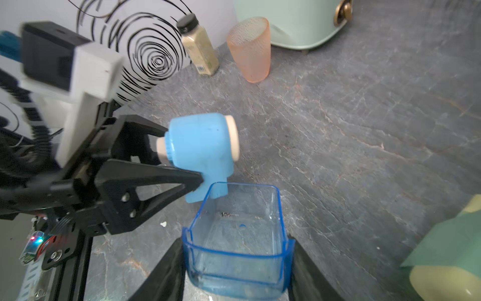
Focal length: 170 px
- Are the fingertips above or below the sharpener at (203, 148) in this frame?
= below
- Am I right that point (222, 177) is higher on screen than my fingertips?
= yes
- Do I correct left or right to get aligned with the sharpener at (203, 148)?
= left
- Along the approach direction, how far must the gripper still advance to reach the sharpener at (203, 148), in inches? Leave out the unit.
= 3.0
